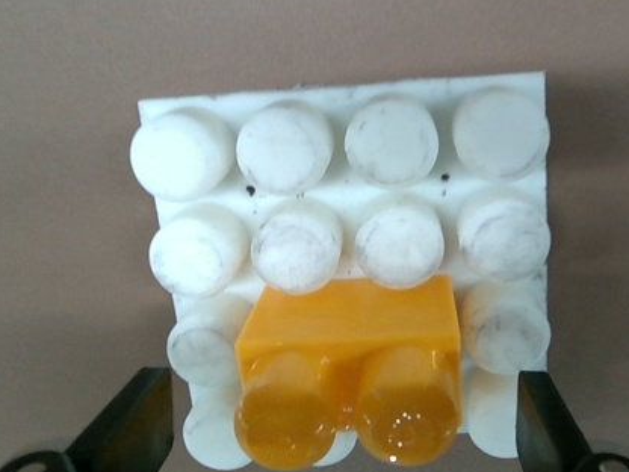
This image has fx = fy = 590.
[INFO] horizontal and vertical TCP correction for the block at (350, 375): 0.0 in right, 0.1 in up
